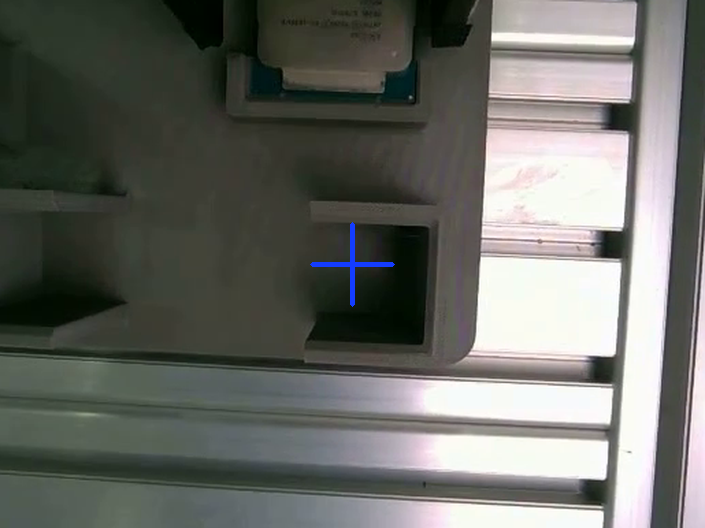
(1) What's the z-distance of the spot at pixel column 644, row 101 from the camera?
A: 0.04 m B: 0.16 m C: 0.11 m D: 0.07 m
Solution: B
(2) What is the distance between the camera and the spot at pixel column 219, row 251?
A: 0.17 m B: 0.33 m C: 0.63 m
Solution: A
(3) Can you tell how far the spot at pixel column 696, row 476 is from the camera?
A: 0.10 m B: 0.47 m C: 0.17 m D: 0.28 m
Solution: C
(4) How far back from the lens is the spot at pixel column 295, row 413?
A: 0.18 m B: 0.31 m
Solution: A
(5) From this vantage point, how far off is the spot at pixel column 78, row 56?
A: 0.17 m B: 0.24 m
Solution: A
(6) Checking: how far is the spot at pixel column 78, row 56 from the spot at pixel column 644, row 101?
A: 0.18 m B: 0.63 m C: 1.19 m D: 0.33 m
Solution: A
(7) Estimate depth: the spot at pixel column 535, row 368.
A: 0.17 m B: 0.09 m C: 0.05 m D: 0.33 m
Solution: A
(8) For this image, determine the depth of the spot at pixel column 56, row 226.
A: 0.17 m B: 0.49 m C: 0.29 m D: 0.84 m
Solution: A
